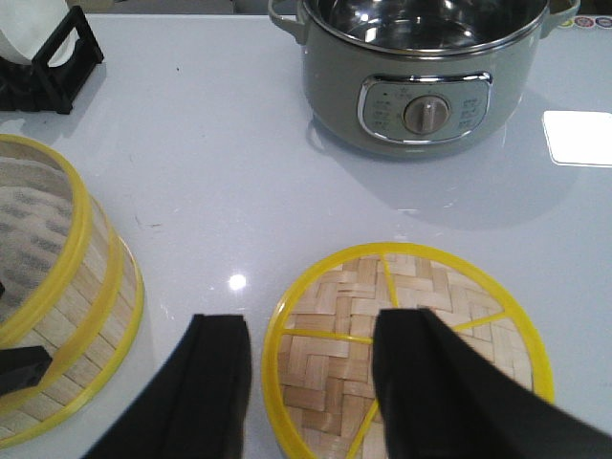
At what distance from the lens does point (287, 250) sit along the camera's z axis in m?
0.460

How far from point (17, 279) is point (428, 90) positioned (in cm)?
36.3

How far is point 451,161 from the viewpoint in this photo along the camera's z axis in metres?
0.518

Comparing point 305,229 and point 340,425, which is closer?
point 340,425

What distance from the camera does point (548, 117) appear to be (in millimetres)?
550

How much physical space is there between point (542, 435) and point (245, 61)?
64.1 centimetres

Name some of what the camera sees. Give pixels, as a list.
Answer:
- woven lid (459, 326)

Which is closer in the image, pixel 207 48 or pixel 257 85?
pixel 257 85

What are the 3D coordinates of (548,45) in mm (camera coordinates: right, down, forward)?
(327, -230, 632)

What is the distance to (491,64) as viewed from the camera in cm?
41.6

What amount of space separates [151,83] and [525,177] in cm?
47.5

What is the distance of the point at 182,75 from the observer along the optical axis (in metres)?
0.638

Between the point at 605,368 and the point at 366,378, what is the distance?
0.640 ft

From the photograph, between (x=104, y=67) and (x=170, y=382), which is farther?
(x=104, y=67)

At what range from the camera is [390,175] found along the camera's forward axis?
51.0cm

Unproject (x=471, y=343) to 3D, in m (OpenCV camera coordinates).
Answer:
(0.128, 0.095, 0.359)

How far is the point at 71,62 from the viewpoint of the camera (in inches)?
24.01

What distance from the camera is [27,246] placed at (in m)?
0.362
